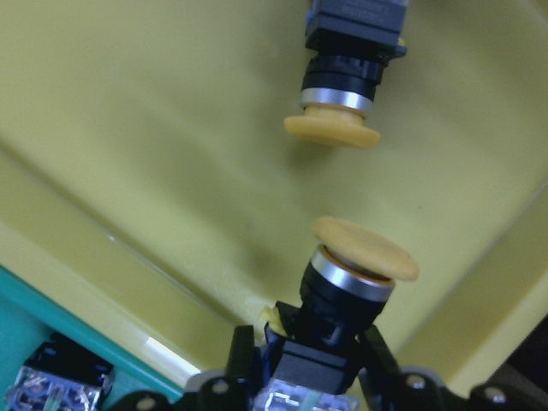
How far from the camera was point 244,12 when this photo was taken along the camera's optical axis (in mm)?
168

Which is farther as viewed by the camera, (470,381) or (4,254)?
(470,381)

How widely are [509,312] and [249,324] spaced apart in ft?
0.383

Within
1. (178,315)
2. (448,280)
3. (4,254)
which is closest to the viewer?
(4,254)

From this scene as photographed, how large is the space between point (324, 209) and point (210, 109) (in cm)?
6.8

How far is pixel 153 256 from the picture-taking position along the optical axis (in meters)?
0.180

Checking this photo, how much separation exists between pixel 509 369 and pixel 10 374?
0.785ft

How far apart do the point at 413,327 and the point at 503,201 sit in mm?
75

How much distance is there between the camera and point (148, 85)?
0.169 metres

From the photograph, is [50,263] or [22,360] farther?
[22,360]

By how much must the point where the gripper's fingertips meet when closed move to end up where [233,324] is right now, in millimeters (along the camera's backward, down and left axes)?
(-28, -3, 32)

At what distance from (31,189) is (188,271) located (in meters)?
0.074

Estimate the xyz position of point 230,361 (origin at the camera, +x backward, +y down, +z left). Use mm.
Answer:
(-129, 52, 16)

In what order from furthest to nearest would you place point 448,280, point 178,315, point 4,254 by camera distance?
point 448,280 → point 178,315 → point 4,254

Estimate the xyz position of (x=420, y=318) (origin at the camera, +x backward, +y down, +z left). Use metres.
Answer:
(-0.197, 0.058, -0.071)

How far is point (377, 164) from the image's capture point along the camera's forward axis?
184mm

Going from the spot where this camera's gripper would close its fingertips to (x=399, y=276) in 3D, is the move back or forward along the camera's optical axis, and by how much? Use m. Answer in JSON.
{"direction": "back", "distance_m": 0.031}

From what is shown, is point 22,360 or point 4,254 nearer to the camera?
point 4,254

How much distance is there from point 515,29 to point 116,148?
187 mm

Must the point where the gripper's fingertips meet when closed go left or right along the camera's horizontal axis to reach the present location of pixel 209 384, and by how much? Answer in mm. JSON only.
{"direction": "left", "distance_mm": 30}

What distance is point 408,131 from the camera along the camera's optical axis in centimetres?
18.3

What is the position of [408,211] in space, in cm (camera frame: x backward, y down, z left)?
(-18.8, 0.4, -6.2)

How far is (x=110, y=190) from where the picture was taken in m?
0.174

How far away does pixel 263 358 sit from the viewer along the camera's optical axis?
0.450ft

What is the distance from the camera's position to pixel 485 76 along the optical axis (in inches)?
7.15

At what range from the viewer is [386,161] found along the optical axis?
0.184 metres

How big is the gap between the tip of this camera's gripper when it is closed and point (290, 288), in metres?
0.035
